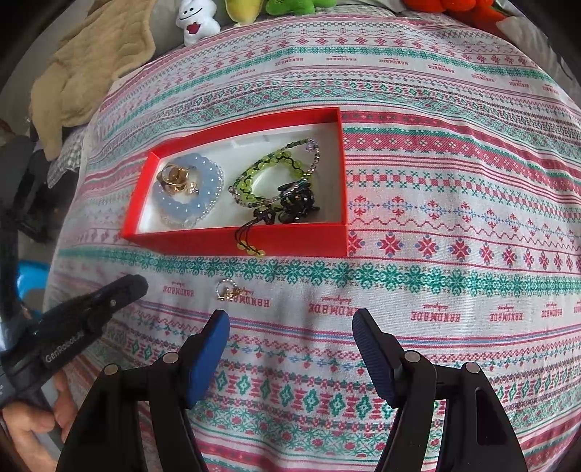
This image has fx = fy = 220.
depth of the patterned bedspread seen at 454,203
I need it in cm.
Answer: 14.2 cm
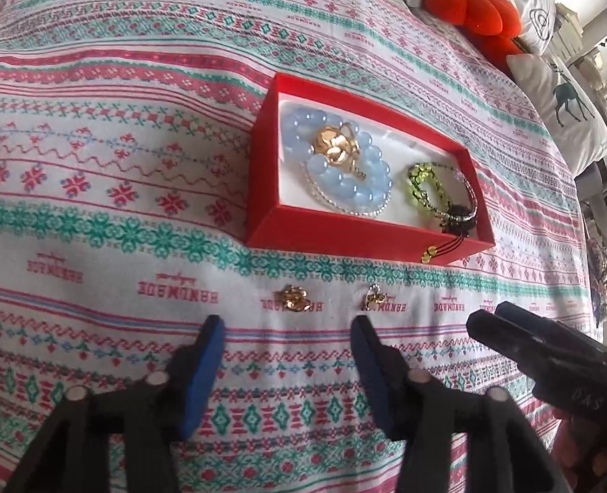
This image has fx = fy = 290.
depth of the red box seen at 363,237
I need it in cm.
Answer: 16.3 cm
